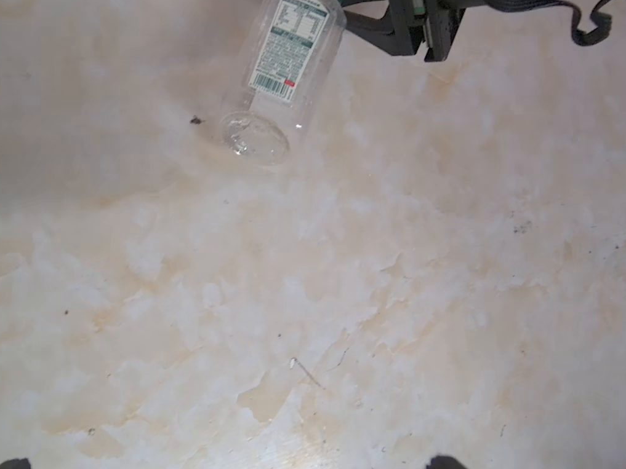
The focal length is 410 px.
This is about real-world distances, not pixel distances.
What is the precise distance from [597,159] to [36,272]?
563 mm

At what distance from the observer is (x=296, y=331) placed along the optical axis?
31.1 cm

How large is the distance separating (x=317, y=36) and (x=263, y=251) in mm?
138

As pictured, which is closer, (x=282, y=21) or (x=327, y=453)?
(x=282, y=21)

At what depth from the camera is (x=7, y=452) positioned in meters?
0.203

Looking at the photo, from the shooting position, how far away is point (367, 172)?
0.364 metres

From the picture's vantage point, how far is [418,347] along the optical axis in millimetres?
366

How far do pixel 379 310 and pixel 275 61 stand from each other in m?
0.197

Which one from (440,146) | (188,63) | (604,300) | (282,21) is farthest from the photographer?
(604,300)

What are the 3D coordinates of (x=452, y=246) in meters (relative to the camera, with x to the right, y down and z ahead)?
(0.118, 0.011, 0.401)

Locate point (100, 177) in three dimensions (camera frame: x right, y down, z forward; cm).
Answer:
(-14.0, -3.6, 25.1)

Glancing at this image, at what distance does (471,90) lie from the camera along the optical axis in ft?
1.448

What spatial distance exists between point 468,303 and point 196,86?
0.290 metres

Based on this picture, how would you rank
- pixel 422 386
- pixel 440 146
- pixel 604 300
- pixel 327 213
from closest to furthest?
pixel 327 213 → pixel 422 386 → pixel 440 146 → pixel 604 300

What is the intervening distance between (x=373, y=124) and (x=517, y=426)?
283 millimetres

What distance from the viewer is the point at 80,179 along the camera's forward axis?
244 millimetres

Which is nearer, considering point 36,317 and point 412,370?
point 36,317

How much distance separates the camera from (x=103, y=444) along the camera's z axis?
0.231 meters

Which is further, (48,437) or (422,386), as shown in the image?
(422,386)

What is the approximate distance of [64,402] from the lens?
22.2 cm

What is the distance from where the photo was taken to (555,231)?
0.473 meters

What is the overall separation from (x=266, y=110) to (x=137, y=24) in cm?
11.3

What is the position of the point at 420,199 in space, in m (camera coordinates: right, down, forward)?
(0.088, -0.028, 0.390)
